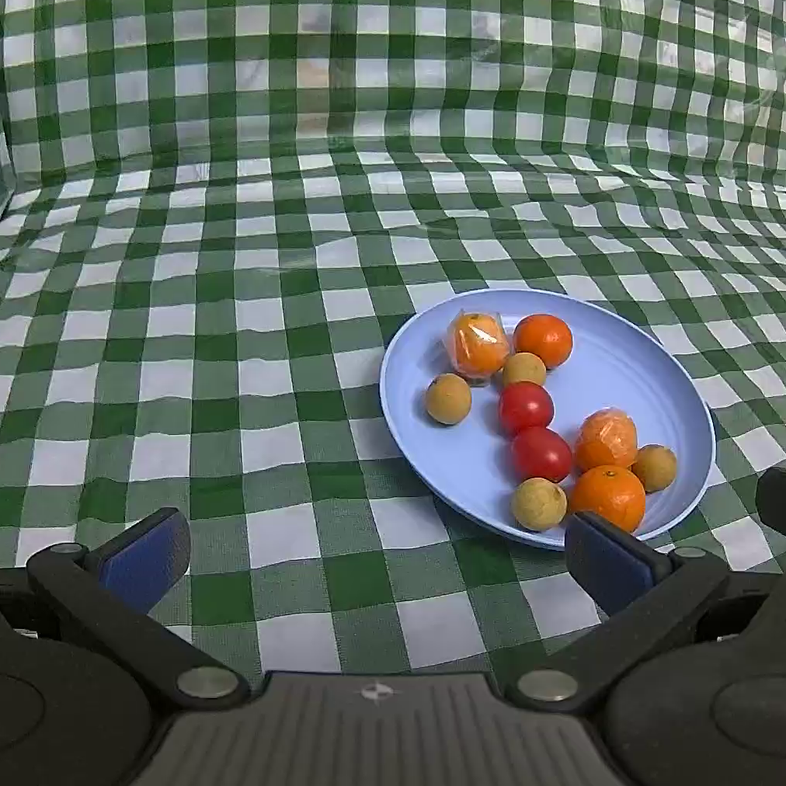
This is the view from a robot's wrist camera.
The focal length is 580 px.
Q: Would turning the camera to the right make the small red tomato at column 541, row 453 drift toward the edge of the frame?
A: No.
Q: Stitching this image onto the right end of a panorama, would the small red tomato at column 541, row 453 sit nearer the stitch line than the far edge?
A: No.
